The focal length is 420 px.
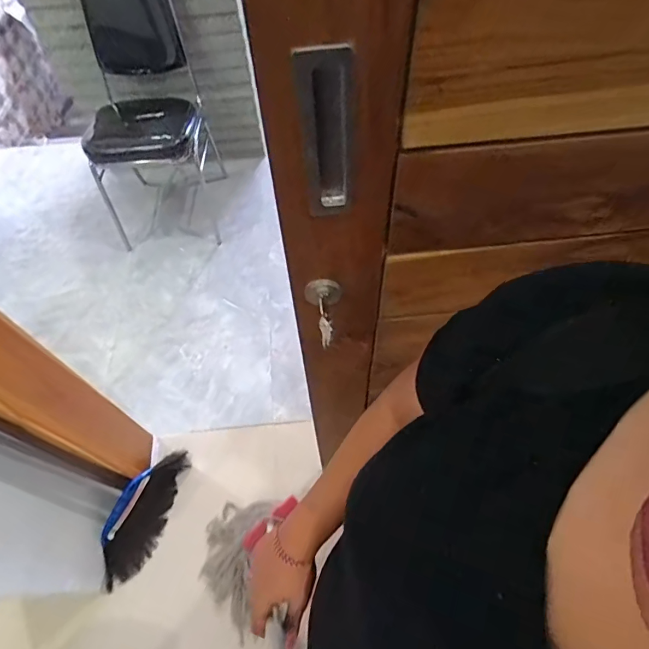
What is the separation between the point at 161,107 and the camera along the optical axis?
163.1cm

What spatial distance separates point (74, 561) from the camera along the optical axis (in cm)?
104.5

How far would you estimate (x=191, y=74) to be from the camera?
5.311 feet

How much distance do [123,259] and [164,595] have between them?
4.069ft

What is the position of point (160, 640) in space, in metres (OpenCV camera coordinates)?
(-0.437, 0.841, 1.115)

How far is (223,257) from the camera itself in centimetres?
173.5

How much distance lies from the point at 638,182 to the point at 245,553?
117.0 cm

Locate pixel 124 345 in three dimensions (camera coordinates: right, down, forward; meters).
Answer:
(-0.755, 0.079, 1.584)

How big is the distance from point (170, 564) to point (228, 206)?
1383mm

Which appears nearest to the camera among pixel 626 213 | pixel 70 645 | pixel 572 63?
pixel 572 63

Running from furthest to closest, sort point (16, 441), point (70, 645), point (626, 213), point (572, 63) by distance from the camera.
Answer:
point (70, 645), point (16, 441), point (626, 213), point (572, 63)

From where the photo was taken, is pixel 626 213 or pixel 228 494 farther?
pixel 228 494

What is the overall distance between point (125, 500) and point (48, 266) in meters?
1.100

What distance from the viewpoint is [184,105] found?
1.613 meters

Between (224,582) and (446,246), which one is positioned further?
(224,582)

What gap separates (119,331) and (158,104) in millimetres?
893

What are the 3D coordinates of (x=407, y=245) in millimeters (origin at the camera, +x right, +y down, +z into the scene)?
(95, -90, 480)

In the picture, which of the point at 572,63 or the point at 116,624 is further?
the point at 116,624

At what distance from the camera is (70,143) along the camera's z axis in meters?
2.299

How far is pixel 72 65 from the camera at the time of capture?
1650 millimetres

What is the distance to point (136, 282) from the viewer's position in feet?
5.634

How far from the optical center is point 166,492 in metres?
1.249

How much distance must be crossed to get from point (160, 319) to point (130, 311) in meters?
0.119
